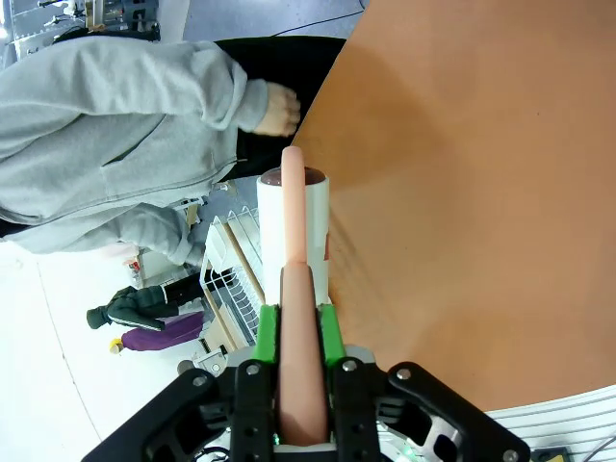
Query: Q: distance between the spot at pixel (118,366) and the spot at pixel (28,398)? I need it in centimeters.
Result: Around 156.8 centimeters
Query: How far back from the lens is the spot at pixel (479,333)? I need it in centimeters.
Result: Around 43.3 centimeters
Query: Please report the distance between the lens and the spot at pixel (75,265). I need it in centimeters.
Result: Around 437.1 centimeters
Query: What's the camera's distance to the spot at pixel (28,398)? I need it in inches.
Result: Around 132.2 inches
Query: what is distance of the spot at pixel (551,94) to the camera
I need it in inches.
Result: Around 10.5 inches
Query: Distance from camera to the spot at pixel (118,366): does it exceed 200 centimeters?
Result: Yes
